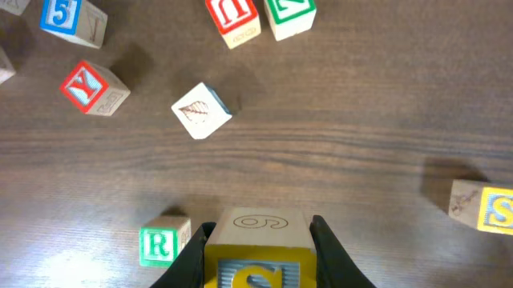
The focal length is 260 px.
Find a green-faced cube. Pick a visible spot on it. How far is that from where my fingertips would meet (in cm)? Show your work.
Where the fingertips would meet: at (254, 236), depth ≈ 9.5 cm
Green-faced cube: at (291, 13), depth ≈ 18.3 cm
Ahead = object depth − fingertip depth = 18.3 − 9.5 = 8.8 cm
Right of the fingertips ≈ 2.5 cm
Down from the fingertips ≈ -12.7 cm
Straight-line distance = √(ahead² + right² + down²) = √(8.8² + 2.5² + (-12.7)²) = 15.7 cm
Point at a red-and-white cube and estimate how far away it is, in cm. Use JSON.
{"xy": [93, 88], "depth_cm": 19.7}
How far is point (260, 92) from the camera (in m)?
0.217
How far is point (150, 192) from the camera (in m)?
0.228
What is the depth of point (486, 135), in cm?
20.1
